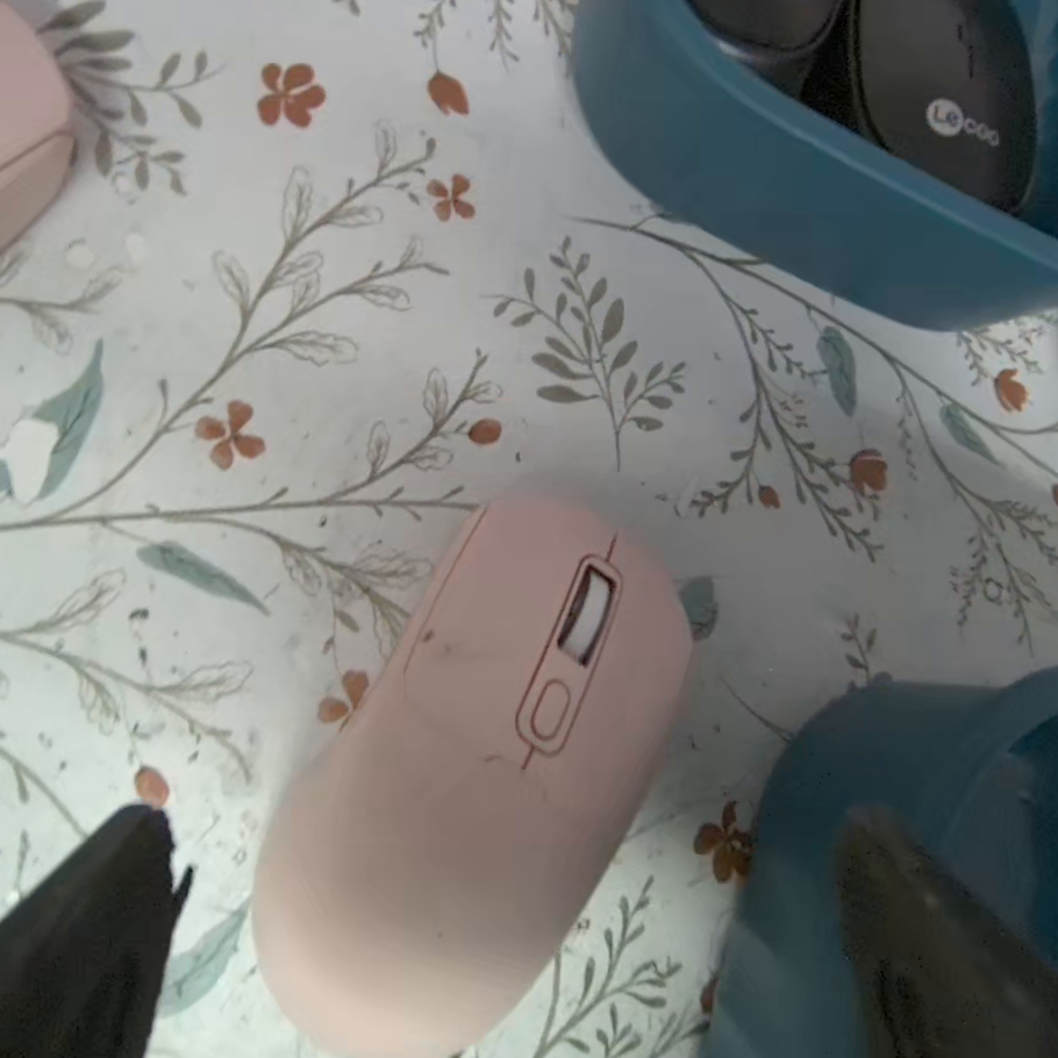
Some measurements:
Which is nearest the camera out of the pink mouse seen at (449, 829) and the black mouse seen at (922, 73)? The pink mouse
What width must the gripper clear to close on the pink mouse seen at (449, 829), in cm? ~5.5 cm
